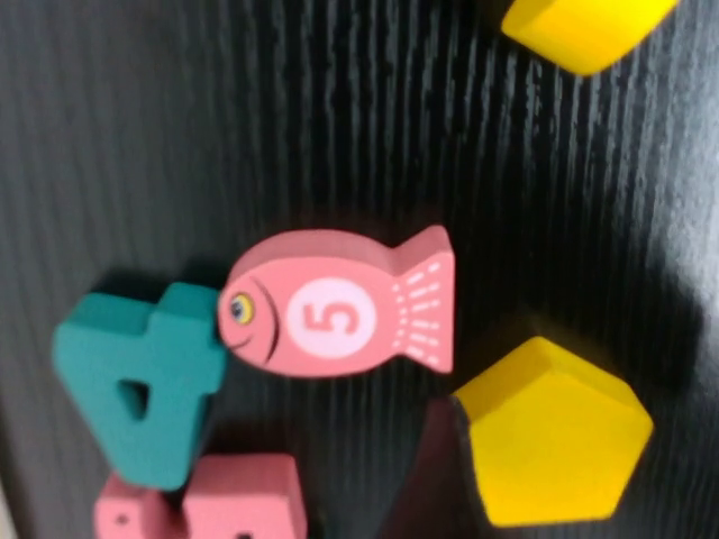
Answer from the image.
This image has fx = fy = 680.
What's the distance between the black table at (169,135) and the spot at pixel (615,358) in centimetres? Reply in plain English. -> Estimated: 8.6 centimeters.
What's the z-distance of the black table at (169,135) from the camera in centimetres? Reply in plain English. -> The depth is 11.0 centimeters.
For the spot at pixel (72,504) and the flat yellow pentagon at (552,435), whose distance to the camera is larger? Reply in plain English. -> The spot at pixel (72,504), I'd say.
